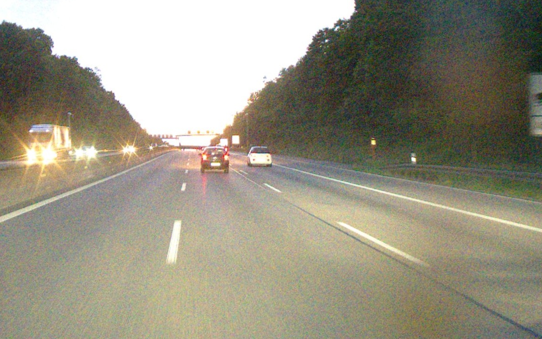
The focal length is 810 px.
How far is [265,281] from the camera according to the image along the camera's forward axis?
9.36 meters

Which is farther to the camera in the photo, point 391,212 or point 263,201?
point 263,201

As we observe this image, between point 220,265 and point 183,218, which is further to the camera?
point 183,218

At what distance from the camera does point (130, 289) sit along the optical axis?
8.67 metres

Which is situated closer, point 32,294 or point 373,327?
point 373,327

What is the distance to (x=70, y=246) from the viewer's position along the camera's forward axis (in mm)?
12313

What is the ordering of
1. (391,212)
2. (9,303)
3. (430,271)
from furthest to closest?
(391,212)
(430,271)
(9,303)

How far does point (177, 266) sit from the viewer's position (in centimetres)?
1036

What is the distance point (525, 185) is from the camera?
29.9 meters

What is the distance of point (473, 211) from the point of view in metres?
20.9

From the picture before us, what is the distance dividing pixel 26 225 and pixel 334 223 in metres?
6.24

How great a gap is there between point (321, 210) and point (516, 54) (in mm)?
36710

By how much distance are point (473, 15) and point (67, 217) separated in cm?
5391

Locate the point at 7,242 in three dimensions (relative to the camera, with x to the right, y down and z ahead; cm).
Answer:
(-416, 110, 1261)

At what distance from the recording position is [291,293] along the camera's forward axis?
8.77 m

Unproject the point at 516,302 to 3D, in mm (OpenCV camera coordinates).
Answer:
(2519, 1297, 8627)

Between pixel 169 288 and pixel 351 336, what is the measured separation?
271 cm

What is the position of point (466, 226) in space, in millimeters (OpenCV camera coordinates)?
(3965, 1094, 16886)

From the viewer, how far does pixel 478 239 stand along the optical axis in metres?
14.5

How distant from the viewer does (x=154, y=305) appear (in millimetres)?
7828

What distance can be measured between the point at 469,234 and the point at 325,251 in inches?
155

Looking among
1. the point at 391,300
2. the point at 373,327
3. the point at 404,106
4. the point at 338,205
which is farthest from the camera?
the point at 404,106

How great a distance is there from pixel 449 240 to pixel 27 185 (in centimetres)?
1319
